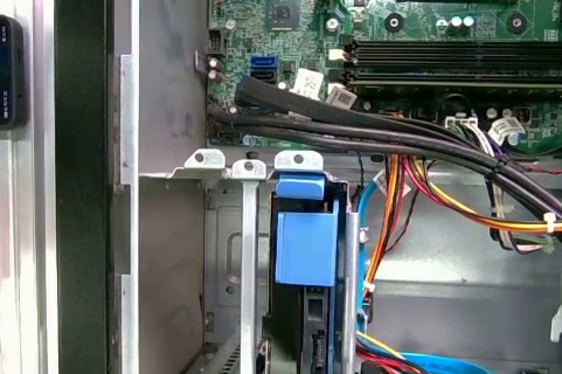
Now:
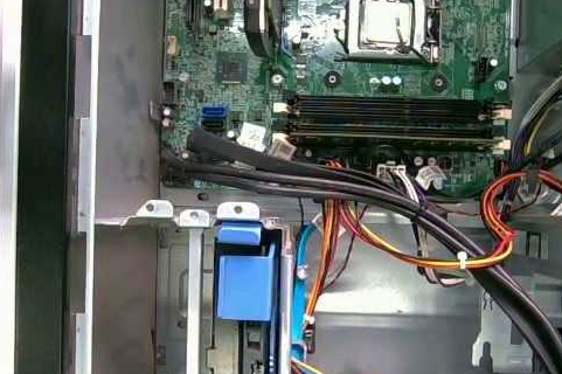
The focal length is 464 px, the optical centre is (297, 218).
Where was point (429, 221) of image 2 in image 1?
[508, 178]
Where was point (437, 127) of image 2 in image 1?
[514, 75]
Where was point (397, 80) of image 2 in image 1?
[469, 21]
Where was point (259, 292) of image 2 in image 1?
[323, 253]
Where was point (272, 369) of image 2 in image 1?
[334, 340]
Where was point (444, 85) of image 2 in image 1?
[523, 26]
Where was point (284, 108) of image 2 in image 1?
[341, 55]
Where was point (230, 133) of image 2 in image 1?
[282, 85]
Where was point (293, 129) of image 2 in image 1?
[351, 79]
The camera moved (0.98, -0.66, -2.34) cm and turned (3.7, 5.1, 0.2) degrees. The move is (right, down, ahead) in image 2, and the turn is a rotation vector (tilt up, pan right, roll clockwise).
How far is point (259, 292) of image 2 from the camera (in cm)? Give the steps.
In image 1: (323, 253)
Lens distortion: small
Without the rotation = (323, 253) rotated by (-3.7, -5.1, -0.2) degrees = (282, 283)
Parallax in x = 282 - 259 = 23 px
Pixels from centre = 282 - 297 = -15 px
Depth = (focal length * move right - pixels from centre * move ahead) / parallax = (464 * 0.98 - (-15) * (-2.34)) / 23 = (454.72 - 35.1) / 23 = 419.62 / 23 = 18.2 cm
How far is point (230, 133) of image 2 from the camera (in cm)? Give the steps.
In image 1: (282, 85)
Lens distortion: small
Without the rotation = (282, 85) rotated by (-3.7, -5.1, -0.2) degrees = (241, 116)
Parallax in y = 116 - 133 = -17 px
Pixels from centre = 116 - 218 = -102 px
Depth = (focal length * move down - pixels from centre * move ahead) / parallax = (464 * (-0.66) - (-102) * (-2.34)) / (-17) = (-306.24 - 238.68) / (-17) = -544.92 / (-17) = 32.1 cm
